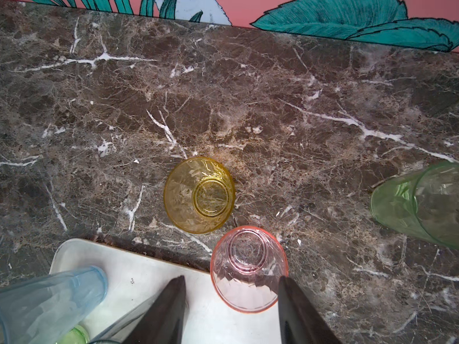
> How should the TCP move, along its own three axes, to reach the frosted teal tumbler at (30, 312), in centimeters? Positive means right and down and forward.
-19, 10, 5
